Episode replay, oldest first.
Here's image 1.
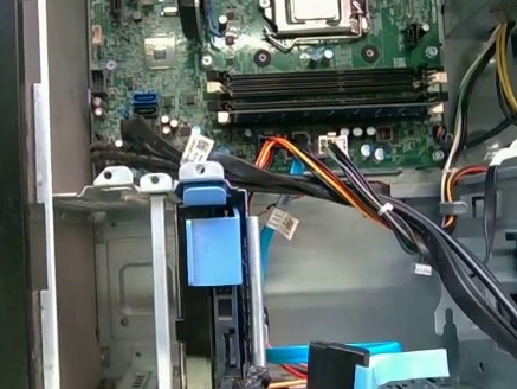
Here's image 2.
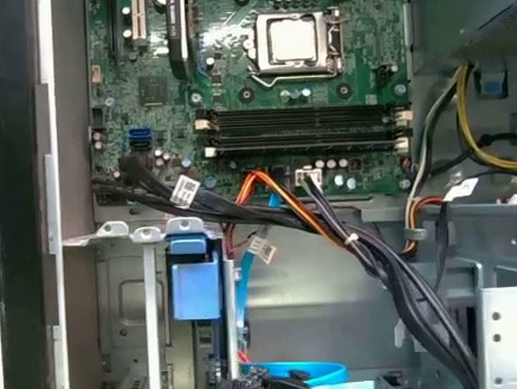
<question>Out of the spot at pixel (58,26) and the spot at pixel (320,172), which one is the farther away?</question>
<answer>the spot at pixel (320,172)</answer>
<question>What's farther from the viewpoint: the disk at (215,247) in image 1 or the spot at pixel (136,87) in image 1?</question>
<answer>the spot at pixel (136,87) in image 1</answer>
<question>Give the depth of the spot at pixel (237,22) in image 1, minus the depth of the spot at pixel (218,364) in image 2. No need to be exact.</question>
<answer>0.11 m</answer>
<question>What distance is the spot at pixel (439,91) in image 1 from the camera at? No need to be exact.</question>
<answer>0.33 m</answer>
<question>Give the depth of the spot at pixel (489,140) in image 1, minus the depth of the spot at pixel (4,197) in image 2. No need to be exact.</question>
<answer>0.16 m</answer>
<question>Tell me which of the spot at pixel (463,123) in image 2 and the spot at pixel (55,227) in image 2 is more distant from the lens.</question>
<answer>the spot at pixel (463,123) in image 2</answer>
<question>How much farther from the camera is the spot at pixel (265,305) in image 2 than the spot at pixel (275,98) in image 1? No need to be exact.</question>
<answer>0.05 m</answer>
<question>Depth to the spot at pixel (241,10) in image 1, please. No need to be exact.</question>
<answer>0.33 m</answer>
